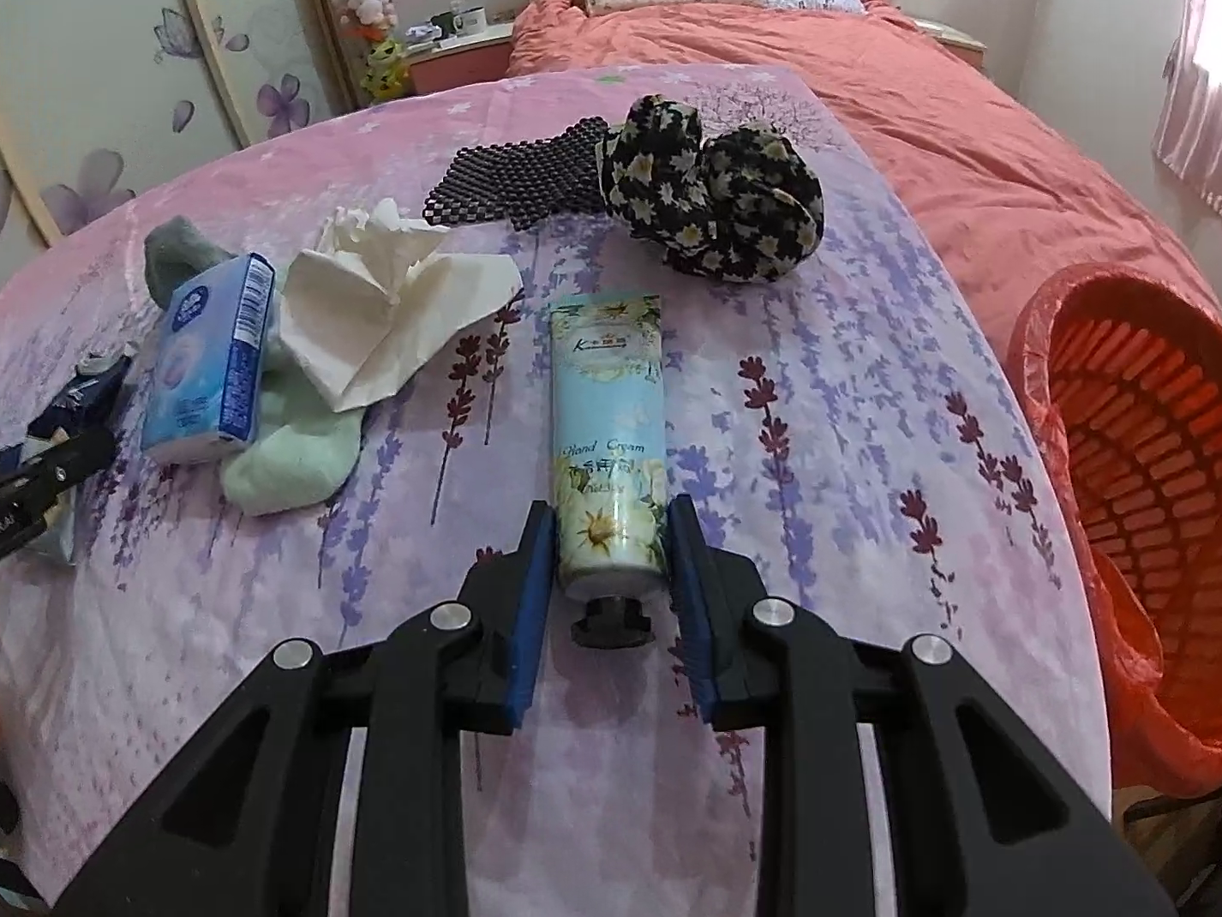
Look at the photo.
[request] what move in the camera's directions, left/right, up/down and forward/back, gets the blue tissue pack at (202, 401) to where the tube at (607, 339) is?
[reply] 0.135m right, 0.018m up and 0.004m forward
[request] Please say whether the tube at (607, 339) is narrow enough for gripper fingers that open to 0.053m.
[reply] yes
